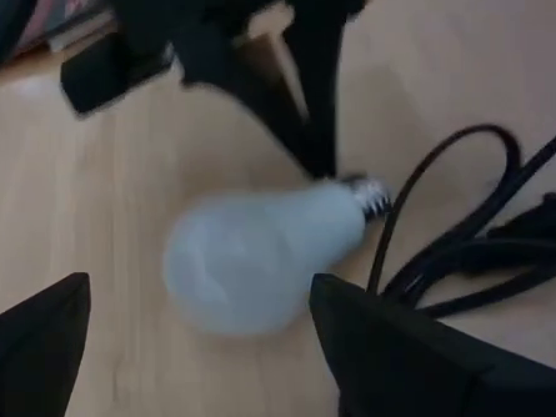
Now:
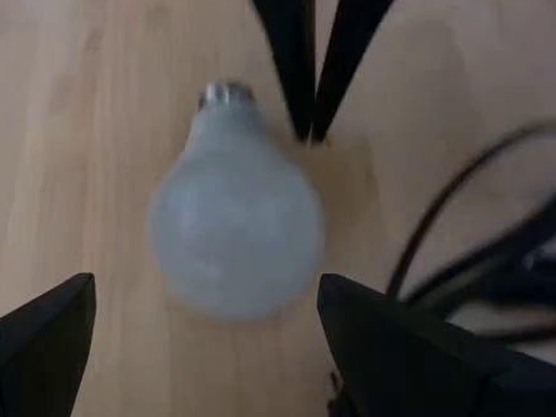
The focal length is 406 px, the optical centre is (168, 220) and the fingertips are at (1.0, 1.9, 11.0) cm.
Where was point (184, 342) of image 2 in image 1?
[208, 361]
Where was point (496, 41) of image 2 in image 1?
[432, 75]
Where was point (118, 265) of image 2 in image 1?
[145, 305]
